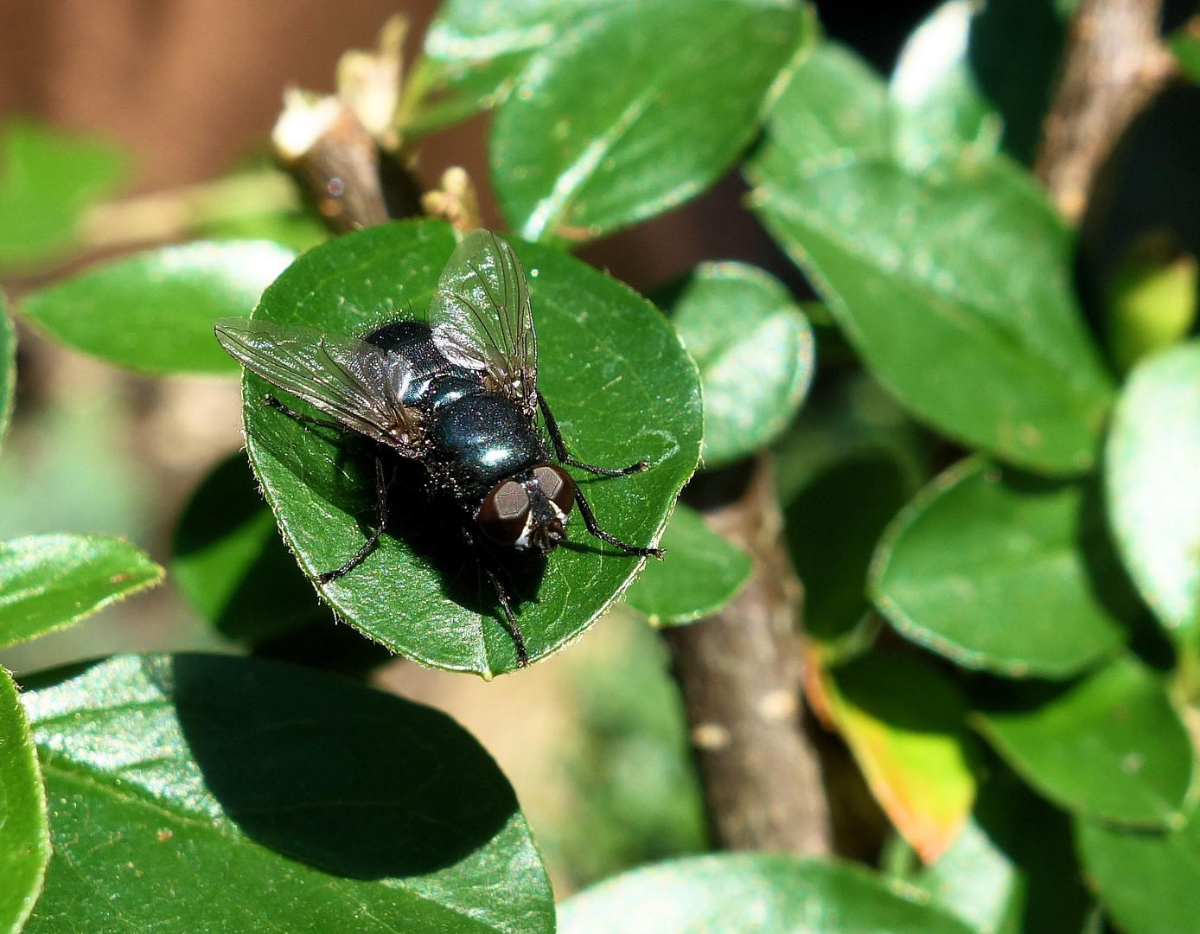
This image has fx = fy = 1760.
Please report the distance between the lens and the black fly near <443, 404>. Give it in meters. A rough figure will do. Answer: 0.06 m
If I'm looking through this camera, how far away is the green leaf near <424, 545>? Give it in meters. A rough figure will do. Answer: 0.05 m
